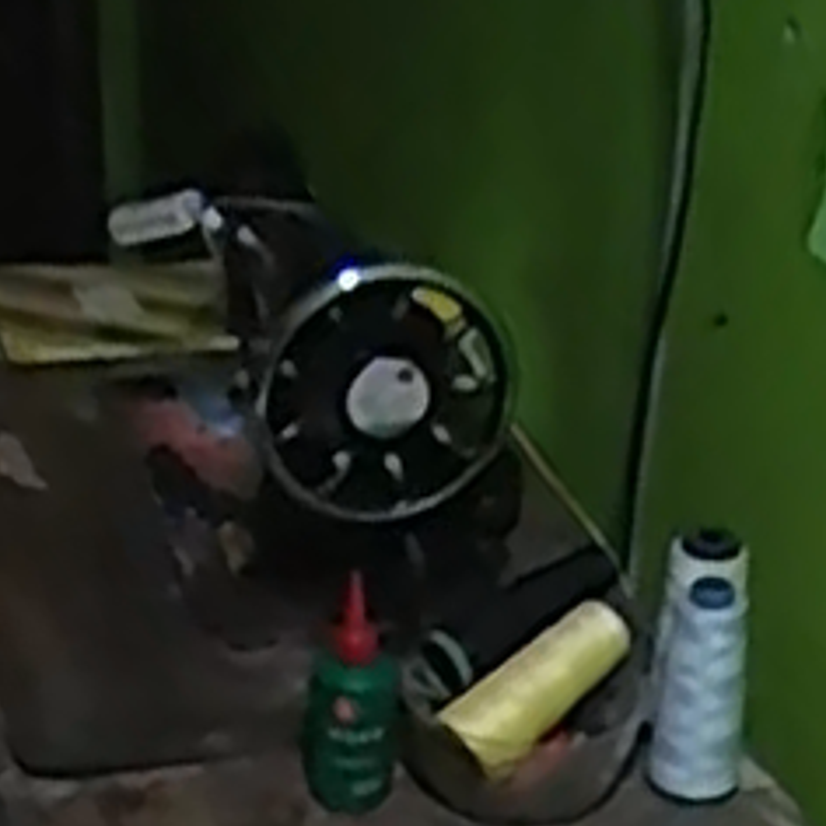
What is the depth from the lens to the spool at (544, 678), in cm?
104.1
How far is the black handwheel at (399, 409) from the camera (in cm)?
107.1
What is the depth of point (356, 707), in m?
1.007
